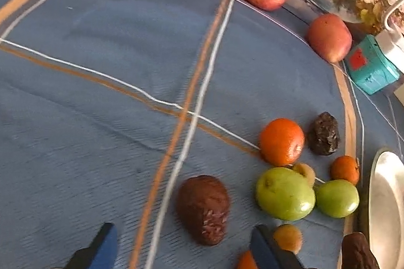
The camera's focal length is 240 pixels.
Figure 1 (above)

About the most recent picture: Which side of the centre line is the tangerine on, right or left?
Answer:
Right.
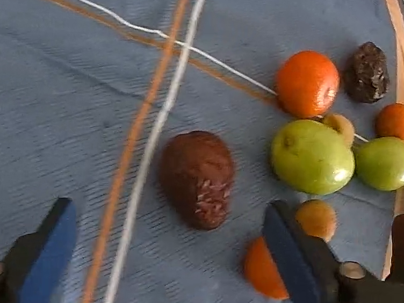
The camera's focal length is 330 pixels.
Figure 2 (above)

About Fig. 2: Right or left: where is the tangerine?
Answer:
Right.
